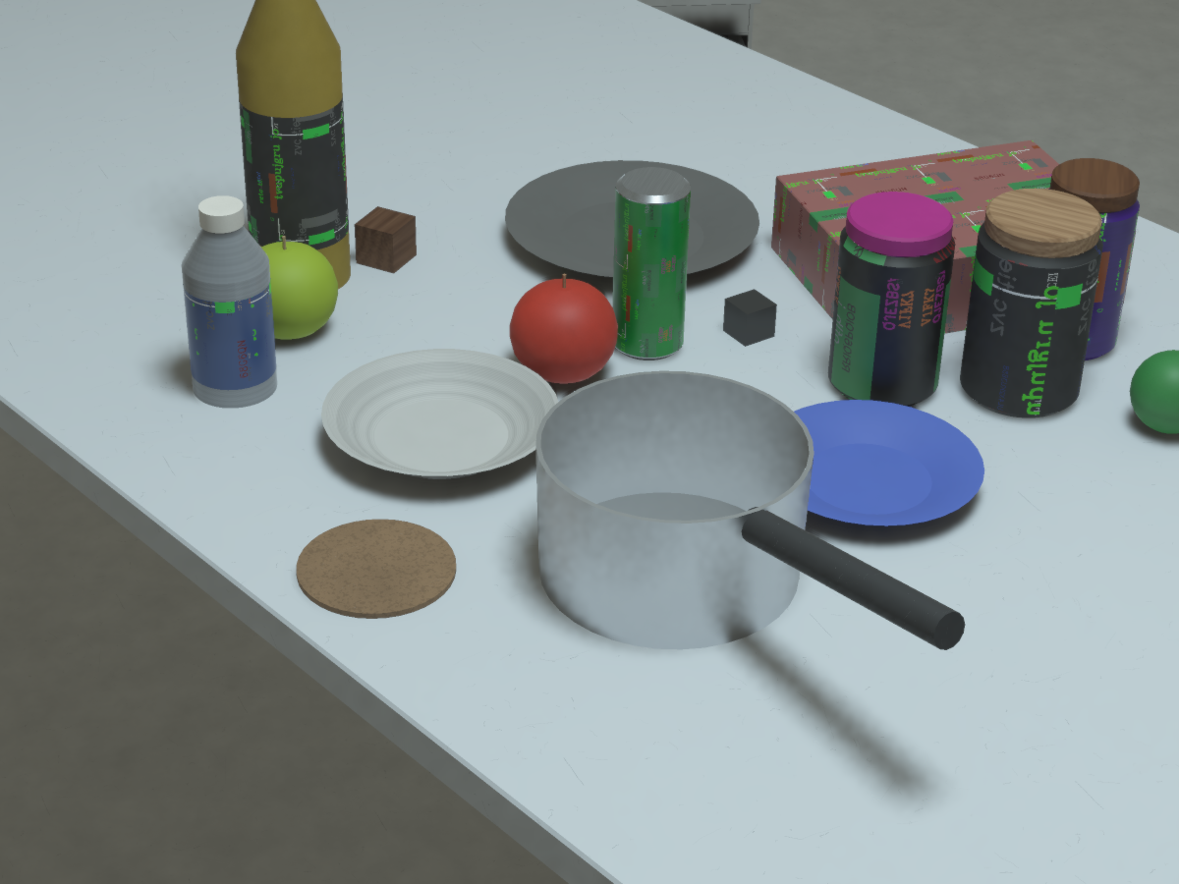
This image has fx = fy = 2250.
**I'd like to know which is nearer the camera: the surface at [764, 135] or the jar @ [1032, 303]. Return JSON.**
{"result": "jar @ [1032, 303]"}

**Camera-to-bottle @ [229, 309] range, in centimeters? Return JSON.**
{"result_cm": 153}

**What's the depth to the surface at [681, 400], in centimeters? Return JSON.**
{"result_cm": 145}

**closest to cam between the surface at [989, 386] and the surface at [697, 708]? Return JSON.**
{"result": "surface at [697, 708]"}

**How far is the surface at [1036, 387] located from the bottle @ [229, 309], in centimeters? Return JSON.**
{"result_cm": 56}

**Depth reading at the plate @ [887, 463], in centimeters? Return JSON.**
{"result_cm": 153}

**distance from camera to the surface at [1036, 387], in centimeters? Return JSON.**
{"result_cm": 156}

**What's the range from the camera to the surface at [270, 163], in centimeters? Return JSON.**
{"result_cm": 165}

